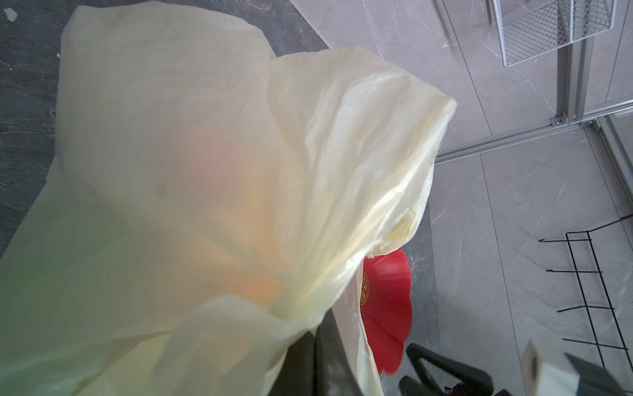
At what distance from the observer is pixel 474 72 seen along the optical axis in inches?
22.81

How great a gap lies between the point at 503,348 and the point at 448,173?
55.0 centimetres

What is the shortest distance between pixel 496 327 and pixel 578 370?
663mm

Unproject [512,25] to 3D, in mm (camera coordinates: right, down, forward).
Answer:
(398, -309, 445)

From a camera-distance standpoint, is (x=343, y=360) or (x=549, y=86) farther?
(x=549, y=86)

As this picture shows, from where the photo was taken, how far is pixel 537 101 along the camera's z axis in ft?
2.087

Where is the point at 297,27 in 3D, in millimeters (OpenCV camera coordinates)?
(-38, -308, 449)

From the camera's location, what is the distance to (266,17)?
0.391m

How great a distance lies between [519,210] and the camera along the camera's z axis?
709mm

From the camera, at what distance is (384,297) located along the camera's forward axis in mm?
469

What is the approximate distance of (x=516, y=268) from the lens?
67.6 cm

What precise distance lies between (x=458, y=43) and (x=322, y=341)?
66.8 cm

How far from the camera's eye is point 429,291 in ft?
2.272

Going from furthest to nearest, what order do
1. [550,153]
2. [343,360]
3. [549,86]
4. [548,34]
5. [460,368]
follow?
[550,153]
[549,86]
[548,34]
[460,368]
[343,360]

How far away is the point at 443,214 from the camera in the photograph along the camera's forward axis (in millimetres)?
857

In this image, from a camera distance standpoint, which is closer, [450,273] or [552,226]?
[552,226]

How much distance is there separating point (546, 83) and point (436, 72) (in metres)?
0.293

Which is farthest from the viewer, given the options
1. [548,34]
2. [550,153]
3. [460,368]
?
[550,153]

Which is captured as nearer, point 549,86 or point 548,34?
point 548,34

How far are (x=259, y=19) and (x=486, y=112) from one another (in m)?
0.710

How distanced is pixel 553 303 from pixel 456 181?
0.424 meters

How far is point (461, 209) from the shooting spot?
0.822 metres

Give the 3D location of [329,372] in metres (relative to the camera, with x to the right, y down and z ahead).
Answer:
(0.004, 0.046, 0.059)
